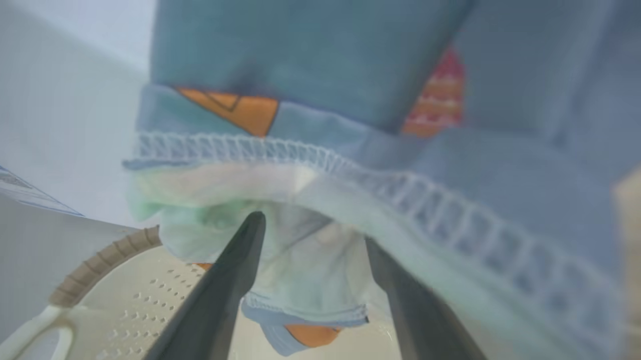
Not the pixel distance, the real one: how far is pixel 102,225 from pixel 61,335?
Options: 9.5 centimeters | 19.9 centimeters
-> 19.9 centimeters
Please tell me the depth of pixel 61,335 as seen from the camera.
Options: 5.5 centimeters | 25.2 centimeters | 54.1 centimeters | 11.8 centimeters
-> 11.8 centimeters
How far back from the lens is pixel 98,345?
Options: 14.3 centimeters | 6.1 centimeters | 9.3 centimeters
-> 14.3 centimeters
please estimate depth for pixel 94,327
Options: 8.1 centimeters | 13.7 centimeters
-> 13.7 centimeters
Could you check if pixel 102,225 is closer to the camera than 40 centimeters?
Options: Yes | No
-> Yes
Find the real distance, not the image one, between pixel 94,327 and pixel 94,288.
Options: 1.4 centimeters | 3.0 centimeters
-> 3.0 centimeters
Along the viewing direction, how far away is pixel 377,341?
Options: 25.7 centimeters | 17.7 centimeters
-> 25.7 centimeters
